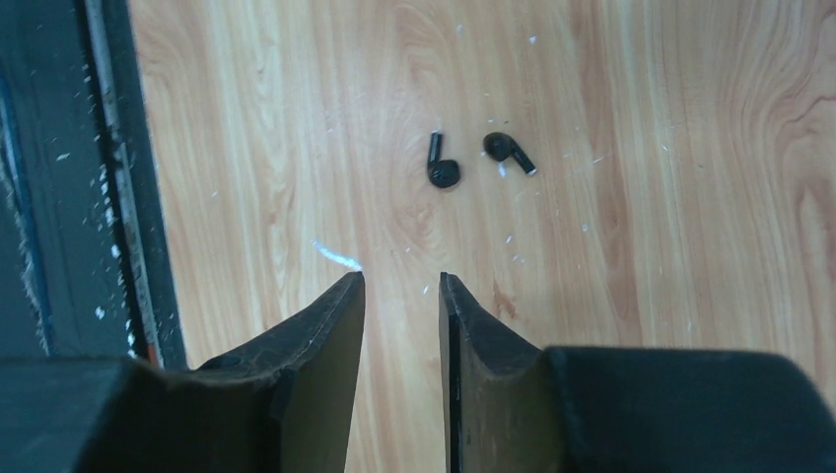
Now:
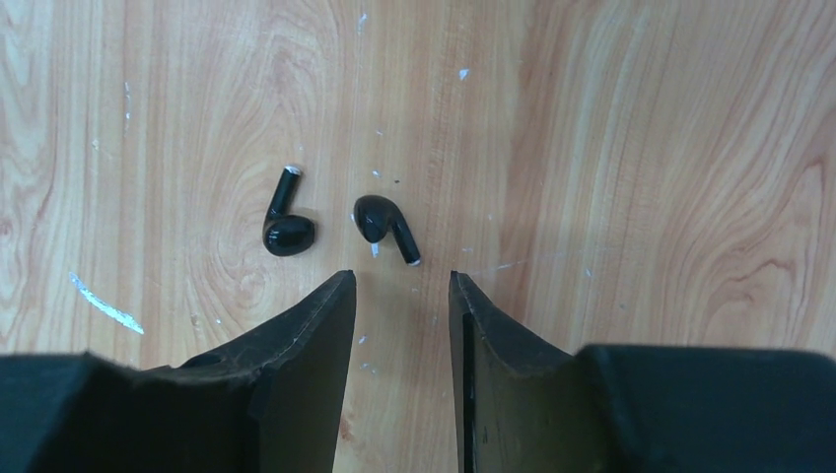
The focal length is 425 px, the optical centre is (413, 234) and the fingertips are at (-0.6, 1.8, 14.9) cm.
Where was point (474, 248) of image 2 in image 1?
[572, 153]
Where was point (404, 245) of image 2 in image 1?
[522, 163]
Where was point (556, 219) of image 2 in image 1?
[627, 115]
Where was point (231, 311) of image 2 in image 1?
[415, 240]
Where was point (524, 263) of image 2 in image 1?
[613, 153]
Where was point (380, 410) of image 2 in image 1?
[533, 289]
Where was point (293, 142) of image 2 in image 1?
[433, 116]
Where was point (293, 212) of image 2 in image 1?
[443, 162]
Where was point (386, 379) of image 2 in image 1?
[533, 265]
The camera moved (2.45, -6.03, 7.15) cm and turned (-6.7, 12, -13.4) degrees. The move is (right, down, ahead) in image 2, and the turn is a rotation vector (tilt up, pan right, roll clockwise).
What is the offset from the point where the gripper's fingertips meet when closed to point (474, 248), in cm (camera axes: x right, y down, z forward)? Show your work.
In image 1: (572, 153)
Lens distortion: small
Corrected for the turn = (572, 153) rotated by (6.7, -12, 13.4) degrees = (499, 135)
Shift in y = 135 - 248 = -113 px
Pixels from centre = 135 - 234 = -99 px
Depth = (focal length · move down - pixels from centre · move ahead) / shift = (425 · (-6.03) - (-99) · 7.15) / (-113) = (-2562.75 - (-707.85)) / (-113) = -1854.9 / (-113) = 16.4 cm
Right of the camera = (x - centre x) · depth / focal length = (474 - 413) · 16.4 / 425 = 2.4 cm
Down from the camera = (y - centre y) · depth / focal length = (248 - 234) · 16.4 / 425 = 0.5 cm
Offset = (right, down, depth) - fingertips = (2.4, 0.5, 16.4) - (-0.6, 1.8, 14.9) = (3.0, -1.3, 1.5) cm
Would closing now pinch that exact spot? no
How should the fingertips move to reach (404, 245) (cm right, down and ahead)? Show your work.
In image 1: (522, 163)
Lens distortion: small
Corrected for the turn = (522, 163) rotated by (6.7, -12, 13.4) degrees = (452, 131)
Shift in y = 131 - 245 = -114 px
Pixels from centre = 131 - 234 = -103 px
Depth = (focal length · move down - pixels from centre · move ahead) / shift = (425 · (-6.03) - (-103) · 7.15) / (-114) = (-2562.75 - (-736.45)) / (-114) = -1826.3 / (-114) = 16.0 cm
Right of the camera = (x - centre x) · depth / focal length = (404 - 413) · 16.0 / 425 = -0.3 cm
Down from the camera = (y - centre y) · depth / focal length = (245 - 234) · 16.0 / 425 = 0.4 cm
Offset = (right, down, depth) - fingertips = (-0.3, 0.4, 16.0) - (-0.6, 1.8, 14.9) = (0.3, -1.4, 1.1) cm
Would closing now pinch that exact spot? no
